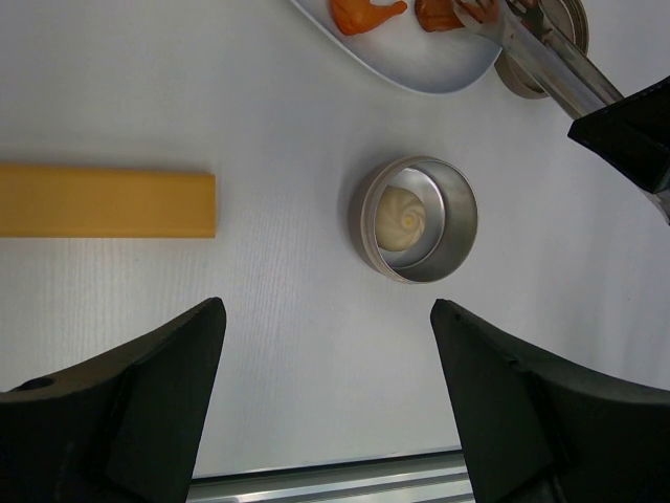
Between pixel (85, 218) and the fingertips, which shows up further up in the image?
pixel (85, 218)
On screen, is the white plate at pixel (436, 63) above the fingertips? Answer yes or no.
yes
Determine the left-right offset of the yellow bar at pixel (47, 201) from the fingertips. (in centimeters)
left 19.9 cm
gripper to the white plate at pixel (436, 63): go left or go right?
right
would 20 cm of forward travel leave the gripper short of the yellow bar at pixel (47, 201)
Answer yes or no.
no
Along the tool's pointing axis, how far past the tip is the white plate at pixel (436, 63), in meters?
0.305 m
